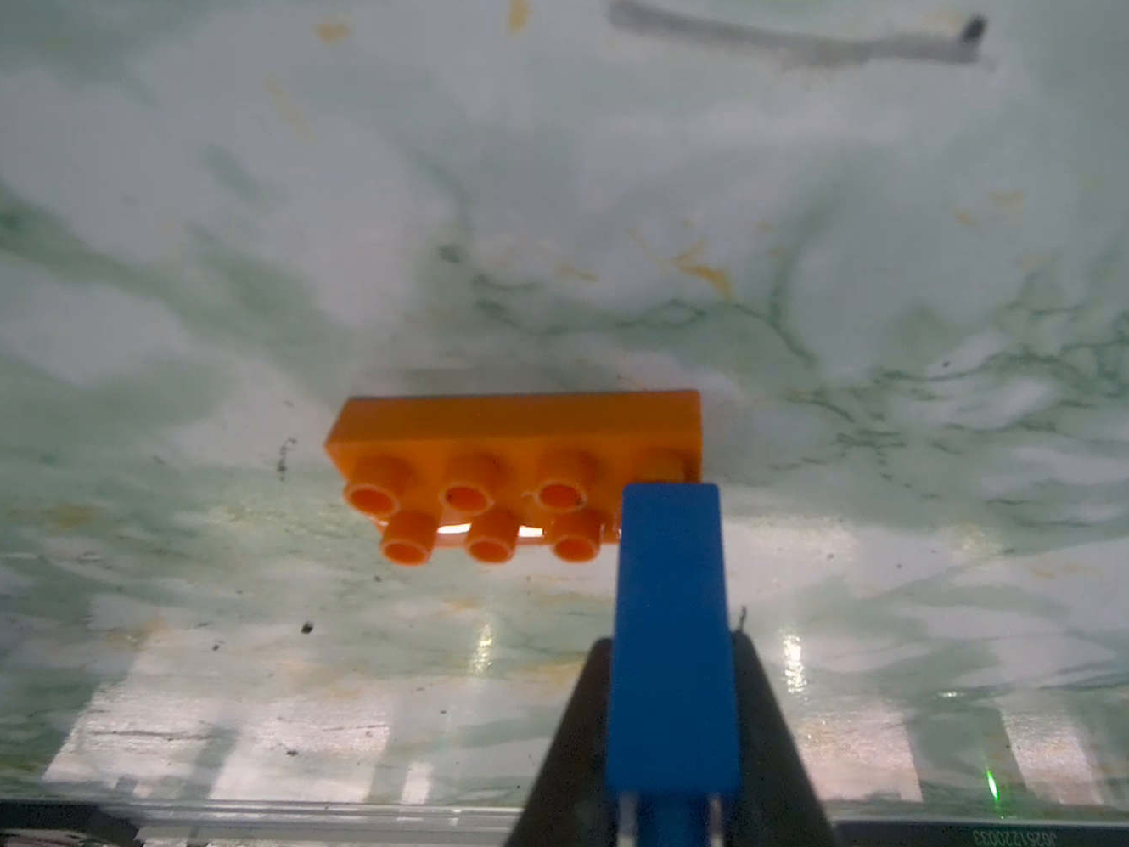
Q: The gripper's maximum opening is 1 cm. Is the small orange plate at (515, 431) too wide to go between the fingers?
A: yes
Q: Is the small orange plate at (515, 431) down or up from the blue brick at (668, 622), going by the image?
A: up
